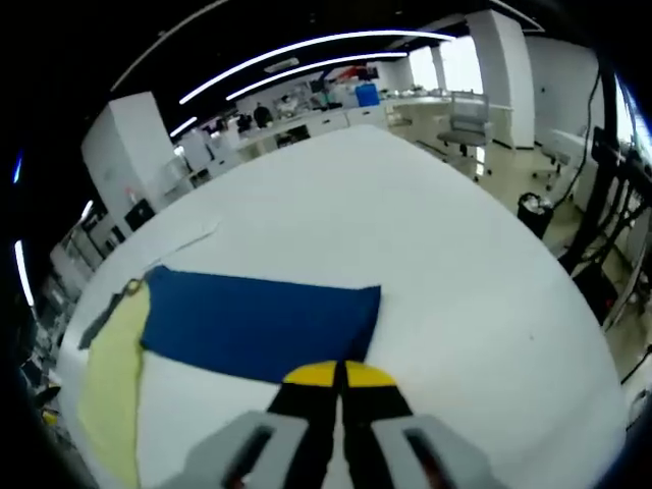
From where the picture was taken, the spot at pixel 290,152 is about 26.8 in away.
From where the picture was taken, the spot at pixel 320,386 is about 3.2 in away.
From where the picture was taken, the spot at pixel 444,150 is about 84.0 in away.
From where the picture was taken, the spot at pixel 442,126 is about 74.0 in away.
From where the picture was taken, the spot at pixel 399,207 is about 9.9 in away.
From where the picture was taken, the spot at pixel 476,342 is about 4.6 in away.
